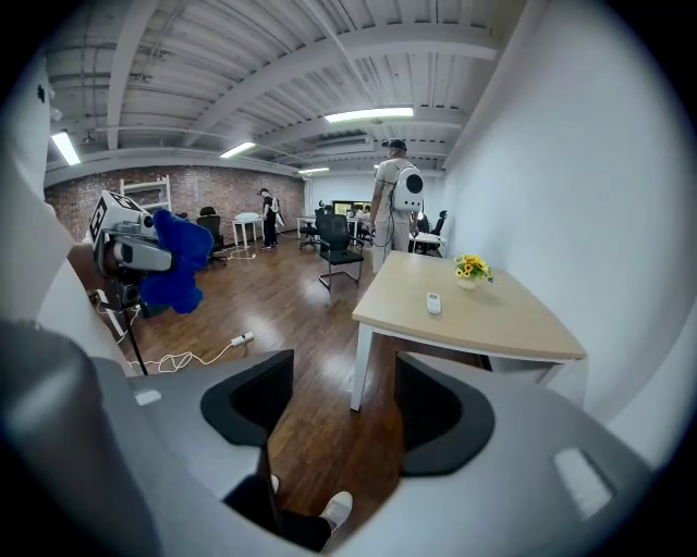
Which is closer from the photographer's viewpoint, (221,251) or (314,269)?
(314,269)

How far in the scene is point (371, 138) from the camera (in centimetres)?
309.7

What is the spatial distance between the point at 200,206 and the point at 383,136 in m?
4.663

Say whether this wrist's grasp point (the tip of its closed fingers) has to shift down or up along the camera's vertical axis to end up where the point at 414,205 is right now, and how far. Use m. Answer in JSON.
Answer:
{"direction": "up", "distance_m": 0.687}

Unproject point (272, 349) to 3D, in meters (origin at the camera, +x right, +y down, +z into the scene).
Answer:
(-0.586, 0.587, 1.141)

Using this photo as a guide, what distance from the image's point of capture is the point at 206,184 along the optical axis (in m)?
2.968

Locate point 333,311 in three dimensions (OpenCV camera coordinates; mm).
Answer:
(-153, 388, 1663)

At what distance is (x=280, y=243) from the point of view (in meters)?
4.504

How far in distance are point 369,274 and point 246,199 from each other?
4.376 m

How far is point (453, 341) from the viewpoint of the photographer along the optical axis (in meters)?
0.403

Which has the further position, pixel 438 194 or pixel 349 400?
pixel 438 194

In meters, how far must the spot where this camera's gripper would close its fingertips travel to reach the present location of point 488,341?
0.522

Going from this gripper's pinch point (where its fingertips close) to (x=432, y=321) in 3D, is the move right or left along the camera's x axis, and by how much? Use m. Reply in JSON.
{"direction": "right", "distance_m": 0.277}

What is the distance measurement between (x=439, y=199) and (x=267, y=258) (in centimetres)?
494.1

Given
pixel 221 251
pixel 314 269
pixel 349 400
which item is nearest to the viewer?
pixel 349 400

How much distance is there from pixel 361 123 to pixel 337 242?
215.4 centimetres

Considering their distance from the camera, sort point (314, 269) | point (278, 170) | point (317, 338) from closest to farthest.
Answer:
point (317, 338) → point (314, 269) → point (278, 170)

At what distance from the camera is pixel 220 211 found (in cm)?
355.6

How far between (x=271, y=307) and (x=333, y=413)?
1256mm

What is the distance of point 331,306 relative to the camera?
1753 millimetres

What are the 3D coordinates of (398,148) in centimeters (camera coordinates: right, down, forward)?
(49.1, -125.0, 136.3)

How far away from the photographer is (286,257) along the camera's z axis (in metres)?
3.333

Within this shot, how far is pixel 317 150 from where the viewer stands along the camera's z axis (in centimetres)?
356.9

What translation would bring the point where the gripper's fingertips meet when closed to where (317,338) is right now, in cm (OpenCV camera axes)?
(-25.0, 48.3, 118.5)

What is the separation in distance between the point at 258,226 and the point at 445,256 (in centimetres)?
534.1

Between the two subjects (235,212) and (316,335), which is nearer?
(316,335)

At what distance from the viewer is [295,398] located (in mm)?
806
